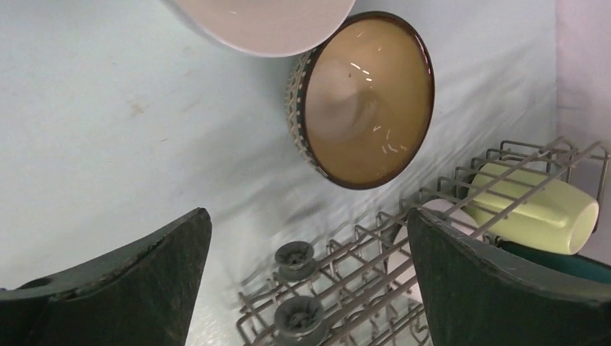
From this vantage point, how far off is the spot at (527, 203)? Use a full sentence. Relative to the camera, the spot at (527, 203) sits at a depth of 33.6 centimeters.
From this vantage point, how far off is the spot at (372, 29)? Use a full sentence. Relative to the camera, the spot at (372, 29) sits at a depth of 22.1 centimeters.
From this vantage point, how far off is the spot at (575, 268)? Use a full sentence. Relative to the camera, the spot at (575, 268) sits at a depth of 38.3 centimeters.
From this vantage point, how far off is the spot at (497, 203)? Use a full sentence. Relative to the camera, the spot at (497, 203) sits at a depth of 33.8 centimeters.
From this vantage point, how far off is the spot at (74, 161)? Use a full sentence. Relative to the camera, the spot at (74, 161) sits at a depth of 19.8 centimeters.
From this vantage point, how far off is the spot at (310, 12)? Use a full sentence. Relative to the camera, the spot at (310, 12) sits at a depth of 18.9 centimeters.
